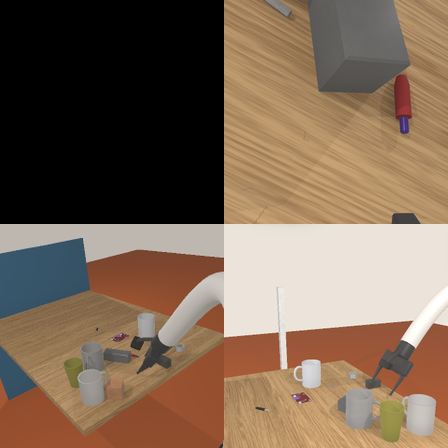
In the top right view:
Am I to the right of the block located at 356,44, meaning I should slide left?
no
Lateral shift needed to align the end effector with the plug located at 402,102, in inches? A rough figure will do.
3 inches right
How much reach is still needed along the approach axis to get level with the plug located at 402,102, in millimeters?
about 79 millimeters
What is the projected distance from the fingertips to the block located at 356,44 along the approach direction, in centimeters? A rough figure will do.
about 5 centimeters
